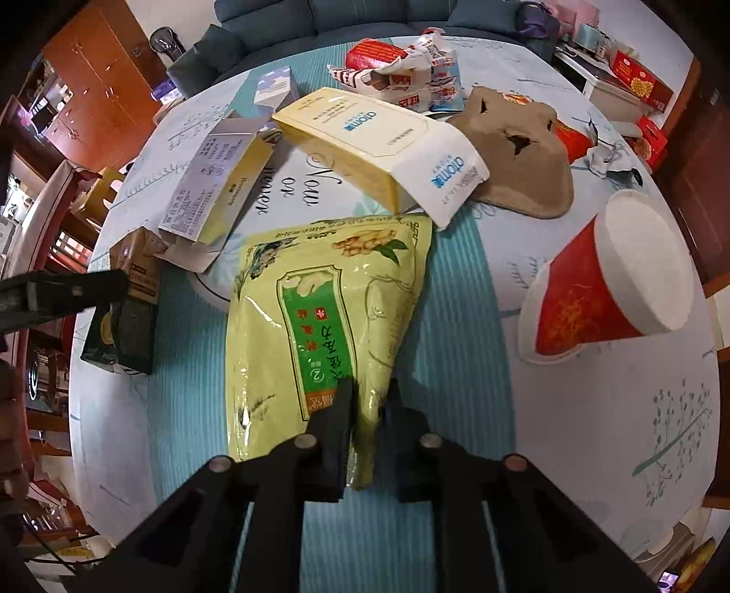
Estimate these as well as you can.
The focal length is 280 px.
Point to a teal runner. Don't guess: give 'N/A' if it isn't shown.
x=456, y=342
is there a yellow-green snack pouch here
yes
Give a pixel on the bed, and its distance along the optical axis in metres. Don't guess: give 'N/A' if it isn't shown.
N/A
